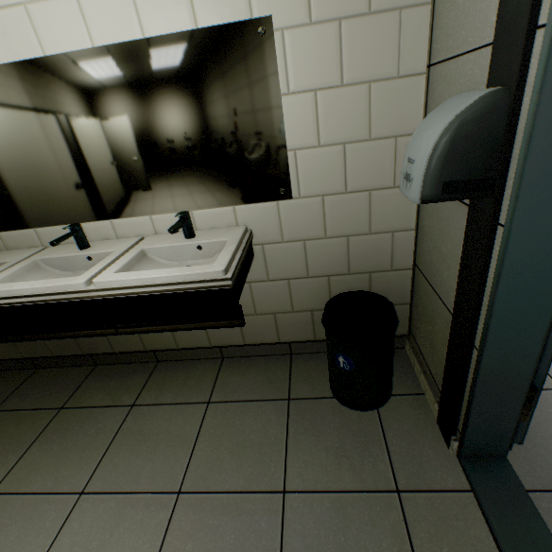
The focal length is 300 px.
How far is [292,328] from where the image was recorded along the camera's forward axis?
2.08 meters

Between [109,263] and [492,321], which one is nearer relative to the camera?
[492,321]

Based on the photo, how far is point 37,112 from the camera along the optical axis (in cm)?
155

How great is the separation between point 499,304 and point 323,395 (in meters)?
1.13

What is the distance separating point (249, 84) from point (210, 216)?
701 millimetres

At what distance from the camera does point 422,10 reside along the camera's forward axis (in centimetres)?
123

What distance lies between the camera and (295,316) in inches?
79.9

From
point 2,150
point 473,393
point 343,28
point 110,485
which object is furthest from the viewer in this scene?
point 2,150

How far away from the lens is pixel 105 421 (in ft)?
6.23

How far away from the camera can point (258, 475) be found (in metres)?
1.48

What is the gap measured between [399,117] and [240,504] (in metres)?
1.93

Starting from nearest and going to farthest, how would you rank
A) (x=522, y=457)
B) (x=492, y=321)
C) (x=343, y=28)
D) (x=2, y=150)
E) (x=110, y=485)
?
(x=492, y=321) < (x=343, y=28) < (x=522, y=457) < (x=110, y=485) < (x=2, y=150)

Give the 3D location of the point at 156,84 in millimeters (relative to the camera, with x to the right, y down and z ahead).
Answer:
(-572, -921, 1445)

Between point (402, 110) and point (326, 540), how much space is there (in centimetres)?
189

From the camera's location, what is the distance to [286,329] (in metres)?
2.09

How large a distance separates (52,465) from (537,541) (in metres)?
2.23

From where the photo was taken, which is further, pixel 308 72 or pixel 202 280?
pixel 308 72

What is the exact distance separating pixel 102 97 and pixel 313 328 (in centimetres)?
176

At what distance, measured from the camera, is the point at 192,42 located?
1351 millimetres

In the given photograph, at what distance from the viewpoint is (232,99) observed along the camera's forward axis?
145 centimetres

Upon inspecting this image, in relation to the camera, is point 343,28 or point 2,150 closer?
point 343,28

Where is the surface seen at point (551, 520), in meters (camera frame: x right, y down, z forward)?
(1.06, 0.94, 1.16)

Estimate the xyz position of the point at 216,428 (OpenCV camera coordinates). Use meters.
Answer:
(-0.33, 0.86, 1.74)
